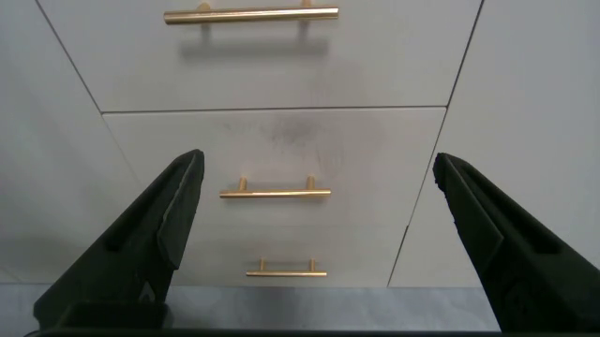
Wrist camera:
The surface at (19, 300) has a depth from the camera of 78cm.
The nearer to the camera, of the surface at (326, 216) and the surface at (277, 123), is the surface at (277, 123).
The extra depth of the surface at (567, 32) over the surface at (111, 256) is 20cm.
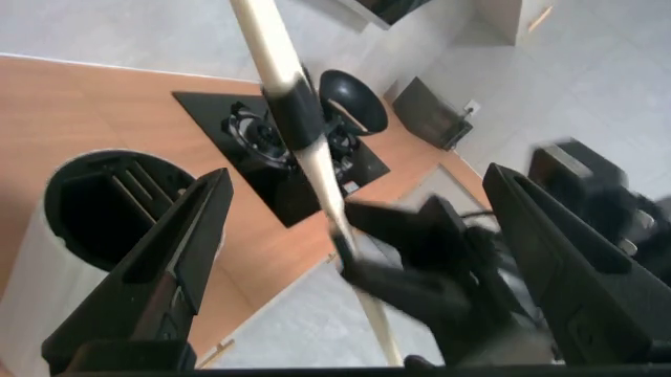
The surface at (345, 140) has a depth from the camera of 103cm.
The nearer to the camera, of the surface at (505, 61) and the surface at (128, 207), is the surface at (128, 207).
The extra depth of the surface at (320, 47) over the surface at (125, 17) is 49cm.
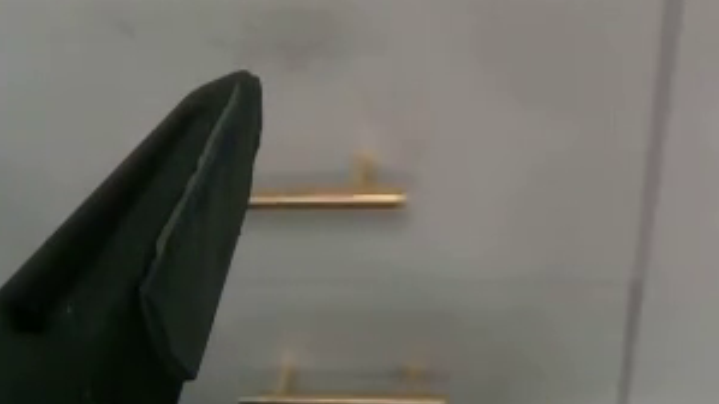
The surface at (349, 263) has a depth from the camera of 52cm.
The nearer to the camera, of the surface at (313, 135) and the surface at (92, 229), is the surface at (92, 229).
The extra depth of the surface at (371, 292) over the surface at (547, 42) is 19cm.
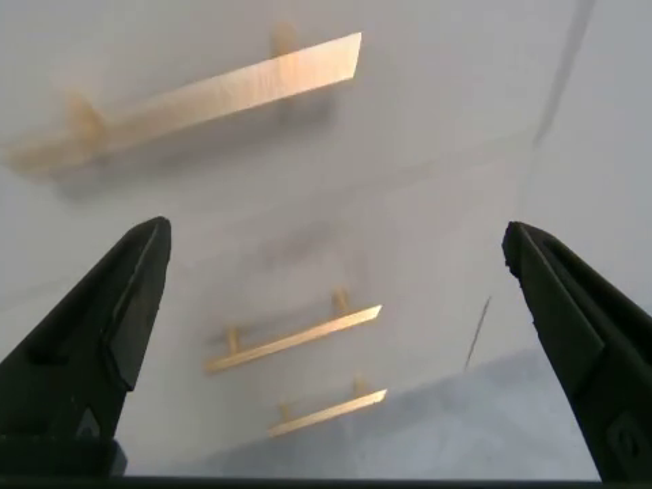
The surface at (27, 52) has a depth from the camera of 16cm.
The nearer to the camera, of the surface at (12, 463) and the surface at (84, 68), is the surface at (12, 463).
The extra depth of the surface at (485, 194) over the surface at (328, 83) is 11cm.
